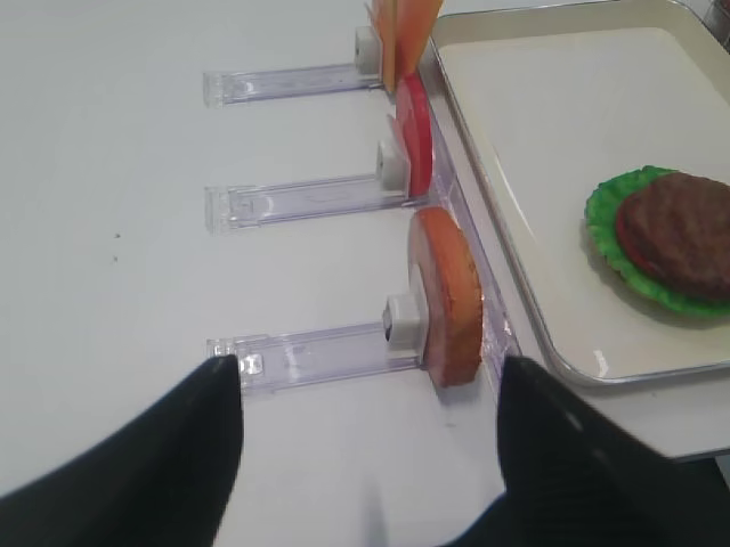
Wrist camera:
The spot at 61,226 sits 40 cm from the camera.
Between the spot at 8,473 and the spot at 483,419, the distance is 26 cm.
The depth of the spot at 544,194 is 42 cm.
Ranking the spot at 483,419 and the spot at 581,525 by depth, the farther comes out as the spot at 483,419.
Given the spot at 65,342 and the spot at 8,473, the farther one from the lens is the spot at 65,342.
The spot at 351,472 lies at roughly 30 cm from the camera.
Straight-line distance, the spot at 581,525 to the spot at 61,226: 40 cm.
